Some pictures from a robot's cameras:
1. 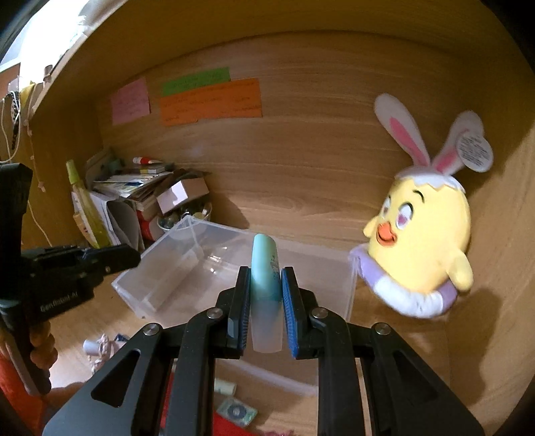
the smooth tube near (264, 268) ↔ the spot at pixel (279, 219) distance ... 28 cm.
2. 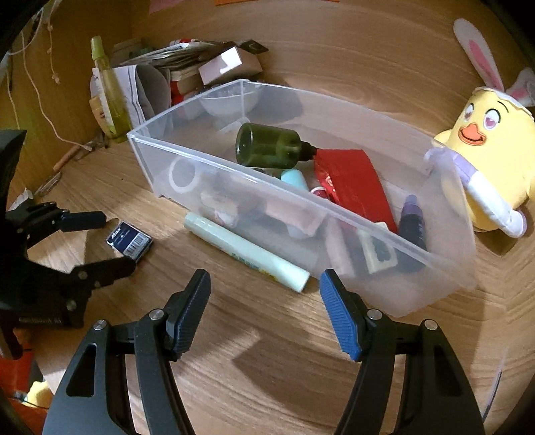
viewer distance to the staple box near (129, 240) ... 15 cm.
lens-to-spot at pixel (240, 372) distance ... 10 cm.
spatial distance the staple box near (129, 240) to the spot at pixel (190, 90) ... 25 cm.
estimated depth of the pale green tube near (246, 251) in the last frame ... 14 cm.
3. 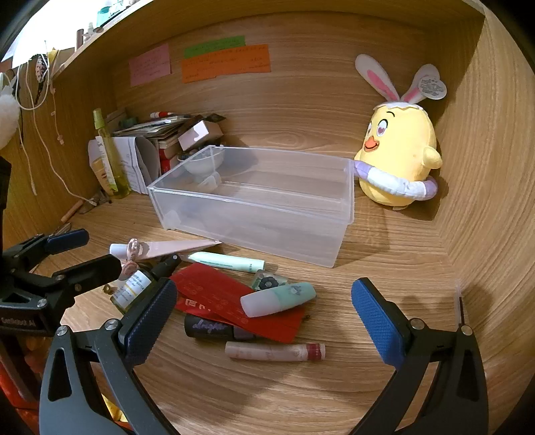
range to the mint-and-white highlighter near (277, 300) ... 16 cm.
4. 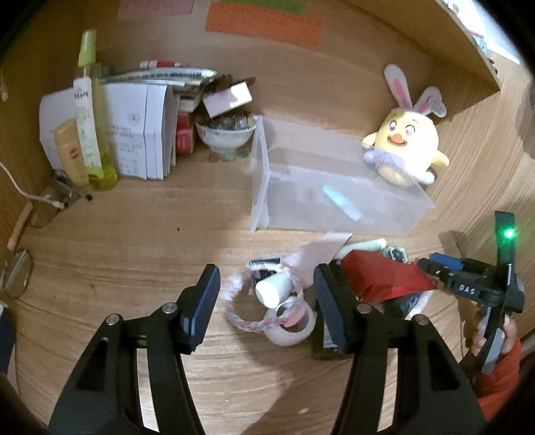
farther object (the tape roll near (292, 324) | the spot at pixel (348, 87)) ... The spot at pixel (348, 87).
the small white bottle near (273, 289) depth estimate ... 13 cm.
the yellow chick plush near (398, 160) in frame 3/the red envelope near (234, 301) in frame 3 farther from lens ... The yellow chick plush.
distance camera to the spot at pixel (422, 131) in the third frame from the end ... 23 cm.
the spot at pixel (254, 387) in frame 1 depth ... 17 cm.
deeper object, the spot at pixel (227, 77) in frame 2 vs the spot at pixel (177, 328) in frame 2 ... The spot at pixel (227, 77) in frame 2.
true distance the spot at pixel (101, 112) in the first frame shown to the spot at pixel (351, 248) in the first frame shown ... 68 cm.
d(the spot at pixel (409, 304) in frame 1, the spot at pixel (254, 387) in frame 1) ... 18 cm.
